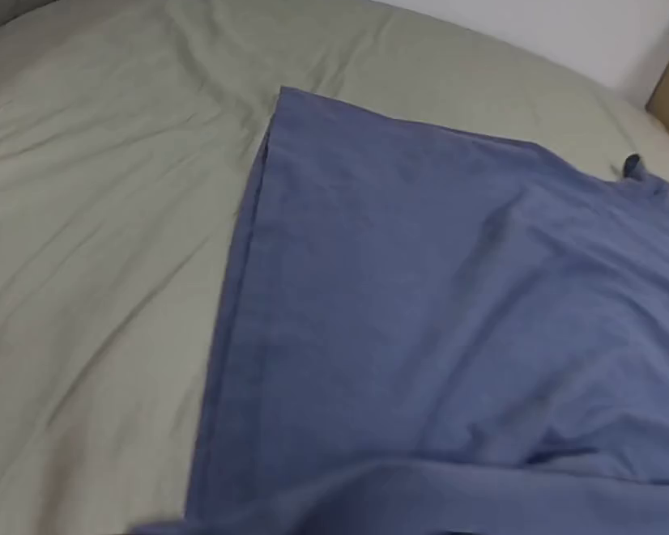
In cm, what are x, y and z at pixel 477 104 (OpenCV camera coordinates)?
(19.2, -22.4, 58.7)

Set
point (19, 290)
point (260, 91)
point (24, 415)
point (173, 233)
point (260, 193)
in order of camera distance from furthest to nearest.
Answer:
point (260, 91) > point (260, 193) > point (173, 233) > point (19, 290) > point (24, 415)

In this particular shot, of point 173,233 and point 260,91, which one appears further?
point 260,91

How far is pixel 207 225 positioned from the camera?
0.295 meters

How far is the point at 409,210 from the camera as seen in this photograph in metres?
0.345

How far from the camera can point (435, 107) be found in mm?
537

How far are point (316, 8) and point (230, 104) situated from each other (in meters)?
0.504

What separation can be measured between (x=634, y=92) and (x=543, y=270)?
1.163 meters

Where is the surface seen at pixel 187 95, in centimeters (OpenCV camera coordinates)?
(-14.1, -17.7, 42.9)

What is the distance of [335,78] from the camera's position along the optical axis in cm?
53.0

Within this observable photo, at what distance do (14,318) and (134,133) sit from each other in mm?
208

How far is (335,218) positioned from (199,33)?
17.19 inches

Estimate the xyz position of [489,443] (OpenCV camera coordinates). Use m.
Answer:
(0.080, 0.086, 0.213)

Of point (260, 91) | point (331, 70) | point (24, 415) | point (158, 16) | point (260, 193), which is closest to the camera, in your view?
point (24, 415)

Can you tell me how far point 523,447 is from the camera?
21.2 cm

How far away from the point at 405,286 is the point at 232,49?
42.6 cm

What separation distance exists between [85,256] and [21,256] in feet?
0.141

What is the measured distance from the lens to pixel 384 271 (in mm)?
290

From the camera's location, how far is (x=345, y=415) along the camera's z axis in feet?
0.691

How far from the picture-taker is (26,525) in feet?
0.460

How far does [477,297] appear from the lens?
291mm

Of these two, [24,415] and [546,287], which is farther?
[546,287]
